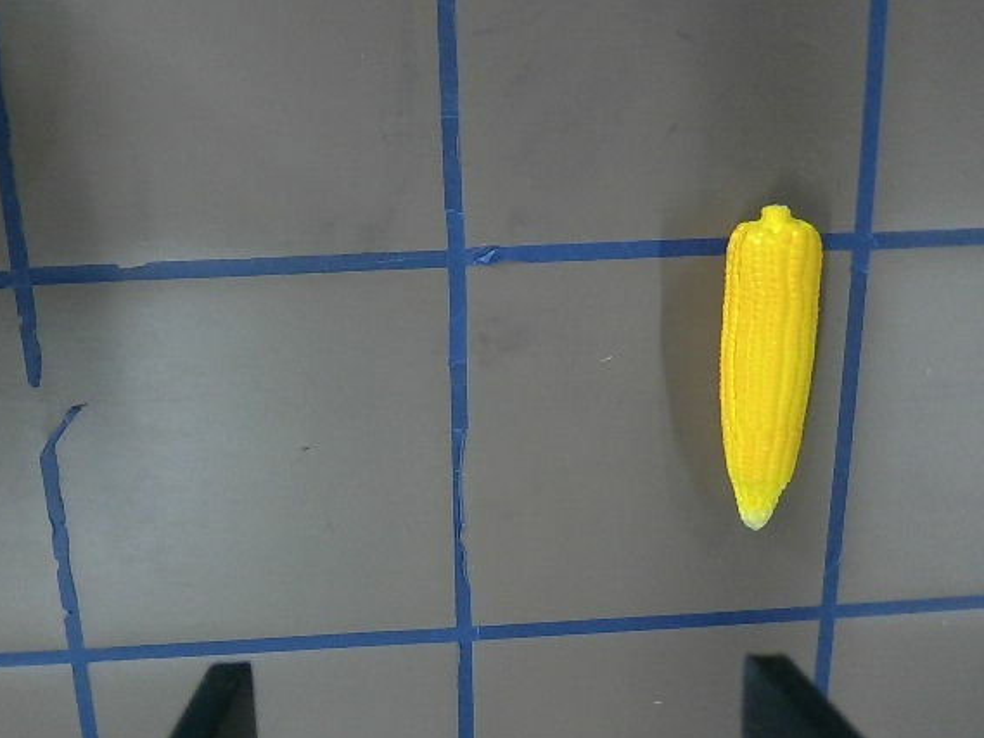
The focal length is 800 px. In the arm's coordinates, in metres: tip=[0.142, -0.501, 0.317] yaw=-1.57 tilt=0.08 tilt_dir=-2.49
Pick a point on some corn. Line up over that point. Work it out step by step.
Corn: at (773, 254)
Where the gripper would land: (431, 395)
Error right in the picture ≈ 0.180 m
Error up in the picture ≈ 0.078 m
Picture right, in the arm's axes = (cos(yaw), sin(yaw)) = (cos(-1.57), sin(-1.57)) = (0.001, -1.000)
Picture up, in the arm's axes = (-sin(yaw), cos(yaw)) = (1.000, 0.001)
Move = error right · picture right + error up · picture up = 0.180 · (0.001, -1.000) + 0.078 · (1.000, 0.001) = (0.078, -0.180) m
New position = tip + move = (0.142, -0.501) + (0.078, -0.180) = (0.220, -0.681) m
Distance to move = √(0.078² + (-0.180)²) = 0.196 m
Lined up to begin with (within 0.02 m)? 0.196 ≥ 0.02, so no
